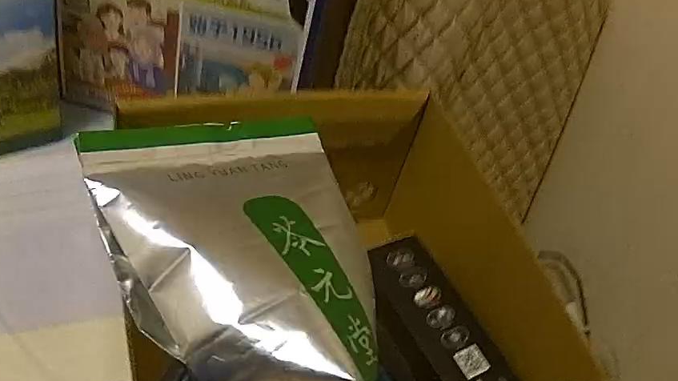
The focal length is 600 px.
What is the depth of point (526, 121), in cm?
75.9
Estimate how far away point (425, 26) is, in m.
0.59
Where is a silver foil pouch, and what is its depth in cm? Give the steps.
Location: (230, 233)
Endpoints: (165, 351), (370, 280)
Size in pixels = sqrt((370 - 165)**2 + (351 - 280)**2) = 217 px
Physical size ~ 5.3 cm
Distance from the camera = focal length * physical size / size in pixels = 600 * 5.3 / 217 = 14.7 cm
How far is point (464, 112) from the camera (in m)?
0.71
